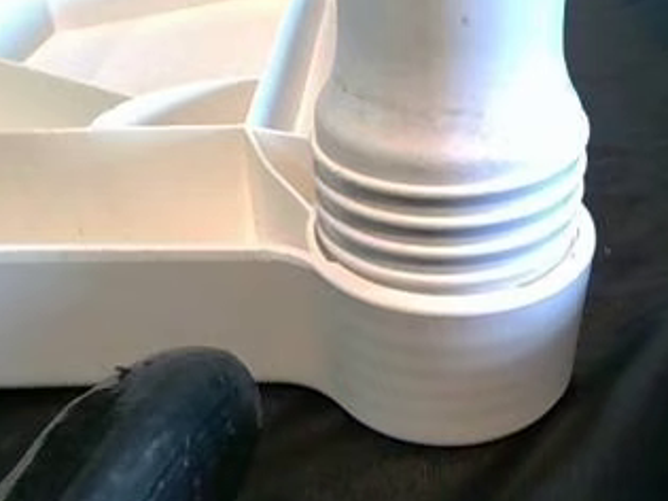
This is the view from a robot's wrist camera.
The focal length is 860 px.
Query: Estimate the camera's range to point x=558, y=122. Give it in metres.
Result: 0.126 m
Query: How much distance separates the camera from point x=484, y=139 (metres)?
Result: 0.121 m
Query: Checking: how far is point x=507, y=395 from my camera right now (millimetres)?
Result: 140 mm
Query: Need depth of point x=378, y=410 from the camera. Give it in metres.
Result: 0.147 m
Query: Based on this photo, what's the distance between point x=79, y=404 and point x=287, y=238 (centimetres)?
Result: 8.0 cm
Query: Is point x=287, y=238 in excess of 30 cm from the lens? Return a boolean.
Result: False
